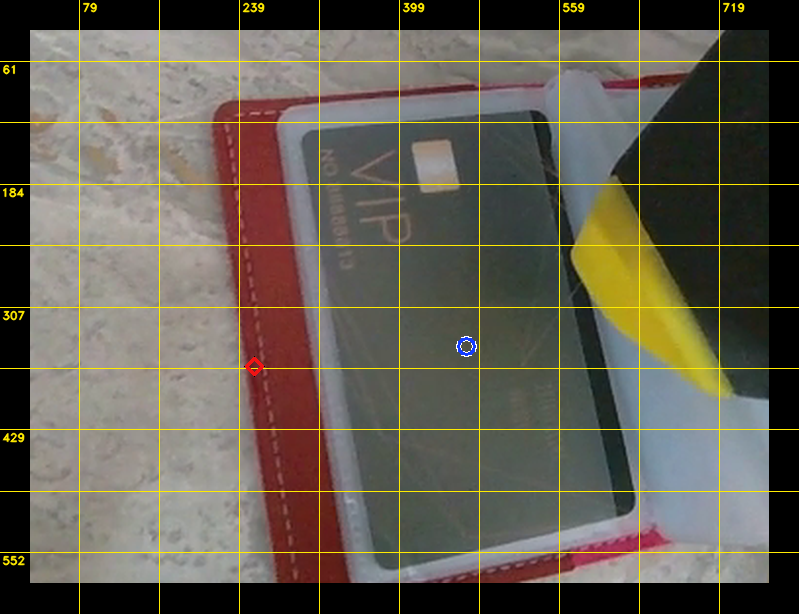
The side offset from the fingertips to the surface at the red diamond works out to 3 centimetres to the left.
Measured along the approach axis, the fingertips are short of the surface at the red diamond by 6 centimetres.
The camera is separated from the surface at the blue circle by 16 centimetres.
